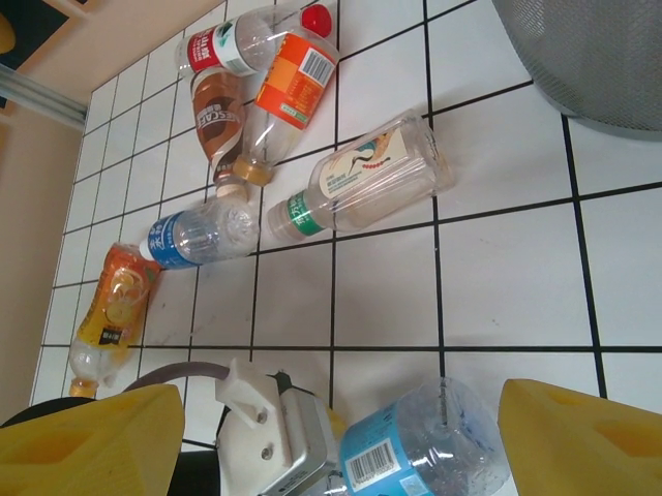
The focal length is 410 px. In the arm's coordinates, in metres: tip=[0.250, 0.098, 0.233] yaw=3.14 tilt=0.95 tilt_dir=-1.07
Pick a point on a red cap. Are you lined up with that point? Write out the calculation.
Red cap: pixel (317, 20)
Going straight down, the gripper lands at: (529, 392)
Error right in the image ≈ -0.131 m
Error up in the image ≈ 0.359 m
Image right, in the arm's axes = (cos(yaw), sin(yaw)) = (cos(3.14), sin(3.14)) = (-1.000, 0.002)
Image up, in the arm's axes = (-sin(yaw), cos(yaw)) = (-0.002, -1.000)
Move = error right × image right + error up × image up = -0.131 × (-1.000, 0.002) + 0.359 × (-0.002, -1.000) = (0.130, -0.359) m
Goal = tip + move = (0.250, 0.098) + (0.130, -0.359) = (0.380, -0.261) m
Length of the move = √(0.130² + (-0.359)²) = 0.382 m
Lined up (within 0.02 m)? 0.382 ≥ 0.02, so no
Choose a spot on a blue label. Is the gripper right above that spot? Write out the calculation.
Blue label: pixel (167, 243)
Going straight down, the gripper lands at: (529, 392)
Error right in the image ≈ -0.322 m
Error up in the image ≈ 0.157 m
Image right, in the arm's axes = (cos(yaw), sin(yaw)) = (cos(3.14), sin(3.14)) = (-1.000, 0.002)
Image up, in the arm's axes = (-sin(yaw), cos(yaw)) = (-0.002, -1.000)
Move = error right × image right + error up × image up = -0.322 × (-1.000, 0.002) + 0.157 × (-0.002, -1.000) = (0.322, -0.158) m
Goal = tip + move = (0.250, 0.098) + (0.322, -0.158) = (0.572, -0.060) m
Length of the move = √(0.322² + (-0.158)²) = 0.359 m
Lined up (within 0.02 m)? 0.359 ≥ 0.02, so no
